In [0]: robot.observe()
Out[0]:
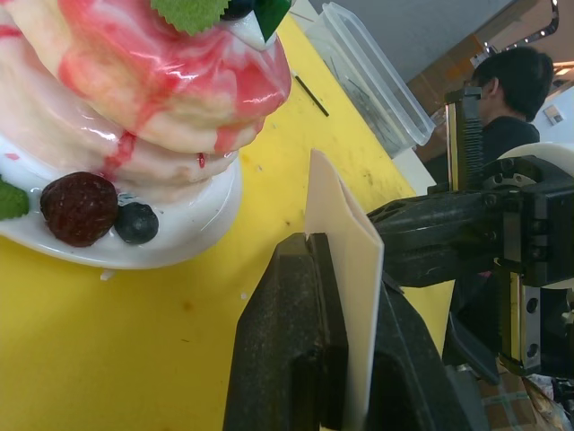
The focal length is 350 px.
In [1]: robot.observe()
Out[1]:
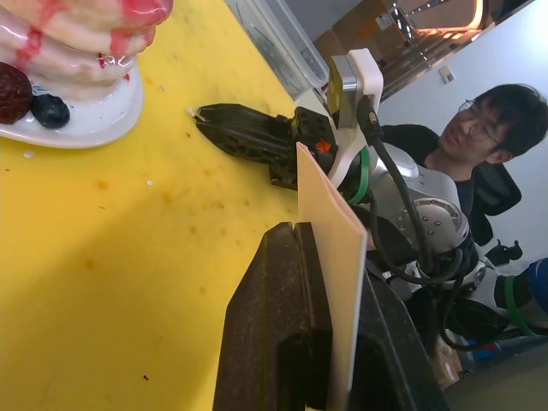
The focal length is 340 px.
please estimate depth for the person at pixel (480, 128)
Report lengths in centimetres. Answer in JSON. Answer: {"value_cm": 89.3}
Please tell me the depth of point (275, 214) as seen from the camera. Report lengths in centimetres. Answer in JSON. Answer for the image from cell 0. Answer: {"value_cm": 19.4}
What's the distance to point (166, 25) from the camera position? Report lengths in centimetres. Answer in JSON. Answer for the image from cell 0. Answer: {"value_cm": 8.2}
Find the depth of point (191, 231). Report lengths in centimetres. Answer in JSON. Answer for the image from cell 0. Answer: {"value_cm": 13.2}
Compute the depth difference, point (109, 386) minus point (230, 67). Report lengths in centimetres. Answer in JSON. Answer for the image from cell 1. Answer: {"value_cm": -22.2}
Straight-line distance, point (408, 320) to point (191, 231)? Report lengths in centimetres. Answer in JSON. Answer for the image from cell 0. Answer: {"value_cm": 9.0}
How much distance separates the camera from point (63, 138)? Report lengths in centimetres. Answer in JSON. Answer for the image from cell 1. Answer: {"value_cm": 13.8}
